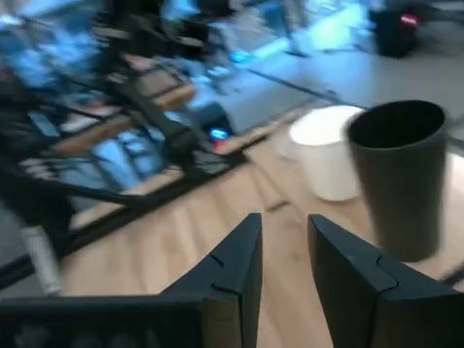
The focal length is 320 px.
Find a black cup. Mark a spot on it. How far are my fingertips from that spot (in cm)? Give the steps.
Where the fingertips would meet: at (294, 227), depth ~ 10.9 cm
Black cup: at (397, 130), depth ~ 27.1 cm
Ahead = object depth - fingertip depth = 27.1 - 10.9 = 16.2 cm
Right of the fingertips ~ 10.5 cm
Down from the fingertips ~ -5.5 cm
Straight-line distance = sqrt(ahead**2 + right**2 + down**2) = sqrt(16.2**2 + 10.5**2 + (-5.5)**2) = 20.1 cm
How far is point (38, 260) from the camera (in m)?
0.680
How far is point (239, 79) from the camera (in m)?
4.771
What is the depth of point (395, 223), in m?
0.259
